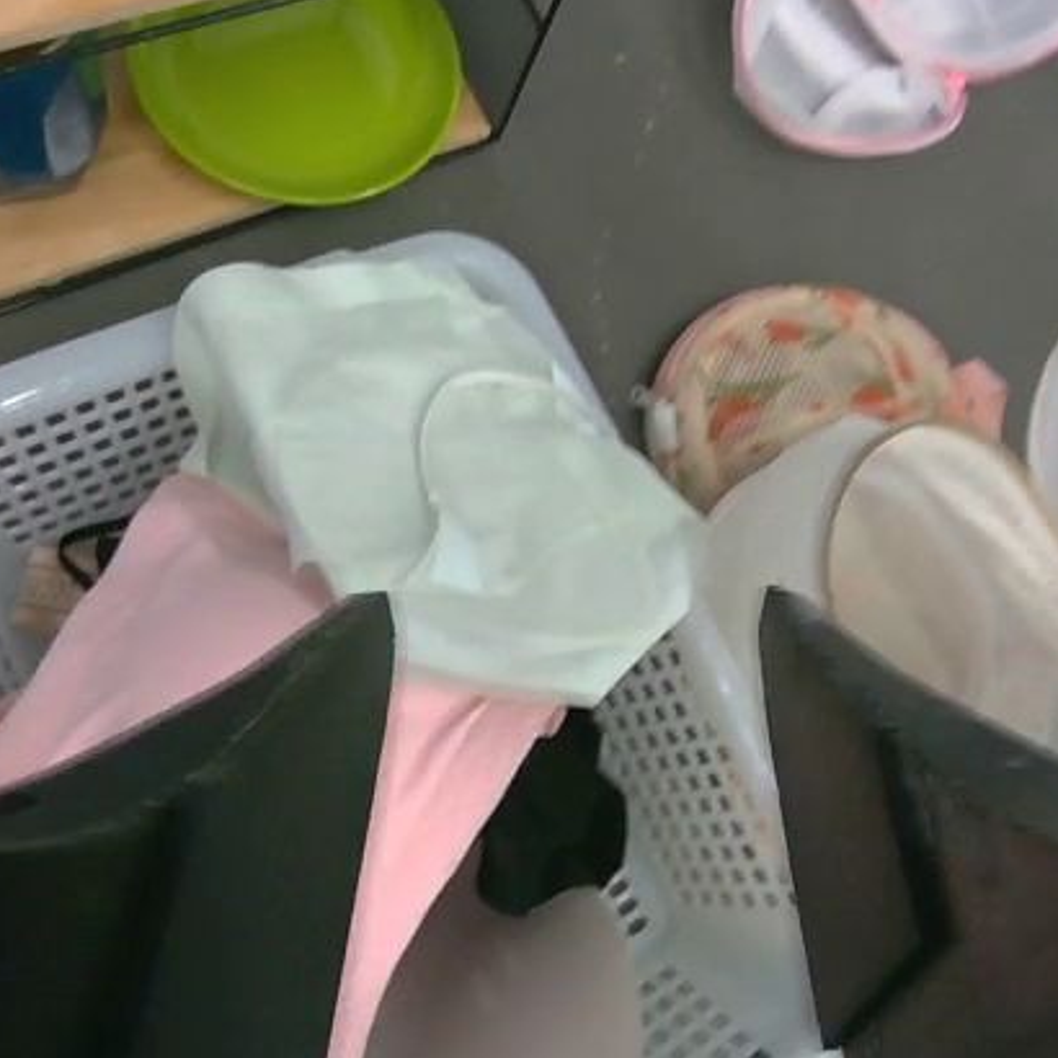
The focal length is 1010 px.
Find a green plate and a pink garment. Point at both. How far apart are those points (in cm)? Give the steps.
Green plate: pixel (313, 99), depth ≈ 47.5 cm
Pink garment: pixel (199, 594), depth ≈ 33.0 cm
Offset in the image plane ≈ 21.9 cm
Depth offset = 47.5 - 33.0 = 14.5 cm
Straight-line distance = √(offset in the image plane² + depth offset²) = √(21.9² + 14.5²) = 26.3 cm
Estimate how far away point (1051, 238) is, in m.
0.632
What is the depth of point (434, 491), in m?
0.332
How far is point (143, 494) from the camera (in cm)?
41.6
